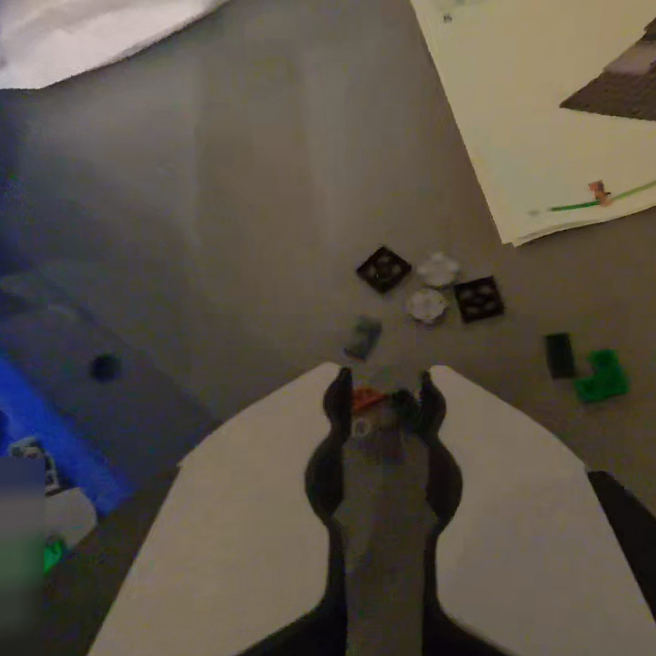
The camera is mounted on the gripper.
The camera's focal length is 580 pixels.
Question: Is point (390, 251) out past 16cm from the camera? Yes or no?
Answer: Yes

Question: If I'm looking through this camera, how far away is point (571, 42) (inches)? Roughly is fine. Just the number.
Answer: 11

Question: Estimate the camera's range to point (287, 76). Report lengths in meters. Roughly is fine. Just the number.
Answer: 0.33

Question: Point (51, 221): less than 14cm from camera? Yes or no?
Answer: No

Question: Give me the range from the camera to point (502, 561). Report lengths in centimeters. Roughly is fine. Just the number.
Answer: 7

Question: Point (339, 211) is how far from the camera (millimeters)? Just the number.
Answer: 267

